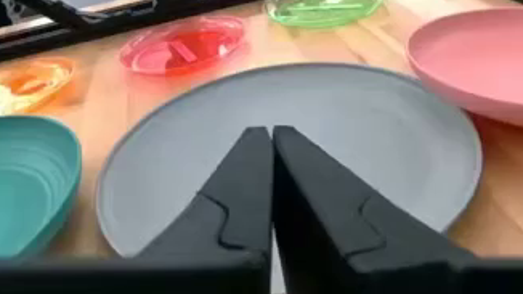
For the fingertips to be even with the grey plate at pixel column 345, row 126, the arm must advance 27.1 centimeters.
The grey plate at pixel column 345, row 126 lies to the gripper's right.
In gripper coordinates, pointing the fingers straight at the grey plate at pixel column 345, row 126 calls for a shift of 8.8 centimeters right and 12.3 centimeters down.
